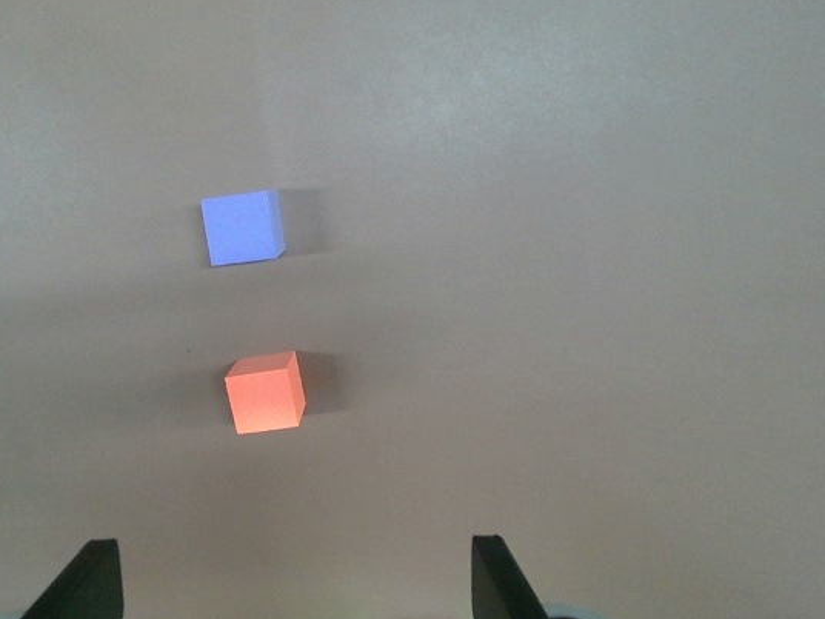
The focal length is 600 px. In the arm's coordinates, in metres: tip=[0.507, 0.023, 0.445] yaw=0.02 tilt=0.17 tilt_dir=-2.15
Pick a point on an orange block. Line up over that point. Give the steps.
Orange block: at (265, 390)
Going straight down, the gripper lands at: (362, 277)
Error right in the image: about -0.091 m
Error up in the image: about -0.099 m
Image right, in the arm's axes = (cos(yaw), sin(yaw)) = (cos(0.02), sin(0.02)) = (1.000, 0.020)
Image up, in the arm's axes = (-sin(yaw), cos(yaw)) = (-0.020, 1.000)
Move = error right * image right + error up * image up = -0.091 * (1.000, 0.020) + (-0.099) * (-0.020, 1.000) = (-0.089, -0.101) m
Goal = tip + move = (0.507, 0.023) + (-0.089, -0.101) = (0.418, -0.078) m
Length of the move = sqrt((-0.089)^2 + (-0.101)^2) = 0.135 m
Lined up to begin with (within 0.02 m)? 0.135 >= 0.02, so no
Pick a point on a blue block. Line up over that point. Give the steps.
Blue block: at (245, 231)
Going straight down, the gripper lands at: (362, 277)
Error right in the image: about -0.101 m
Error up in the image: about 0.052 m
Image right, in the arm's axes = (cos(yaw), sin(yaw)) = (cos(0.02), sin(0.02)) = (1.000, 0.020)
Image up, in the arm's axes = (-sin(yaw), cos(yaw)) = (-0.020, 1.000)
Move = error right * image right + error up * image up = -0.101 * (1.000, 0.020) + 0.052 * (-0.020, 1.000) = (-0.102, 0.050) m
Goal = tip + move = (0.507, 0.023) + (-0.102, 0.050) = (0.405, 0.073) m
Length of the move = sqrt((-0.102)^2 + 0.050^2) = 0.114 m
Lined up to begin with (within 0.02 m)? 0.114 >= 0.02, so no
